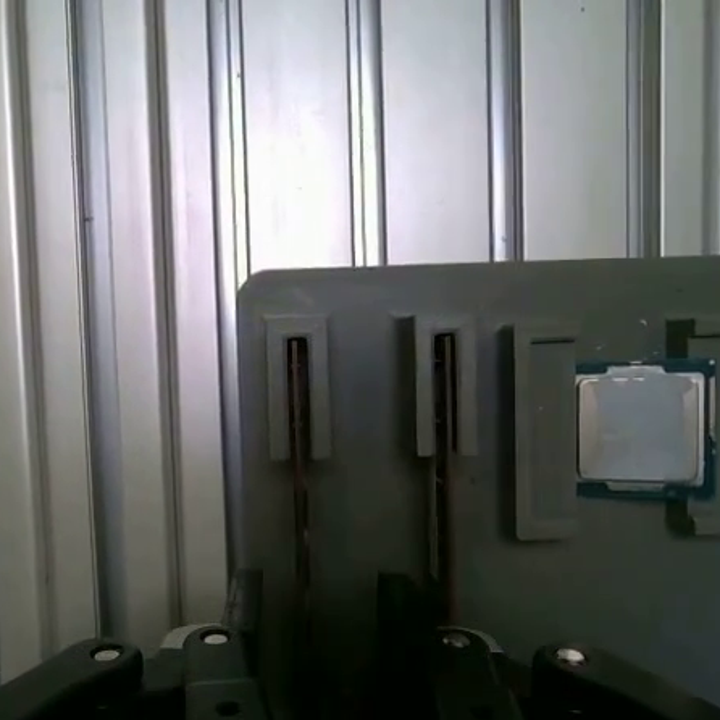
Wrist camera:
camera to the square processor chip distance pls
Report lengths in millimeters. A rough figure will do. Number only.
167
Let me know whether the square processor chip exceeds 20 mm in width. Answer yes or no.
Yes.
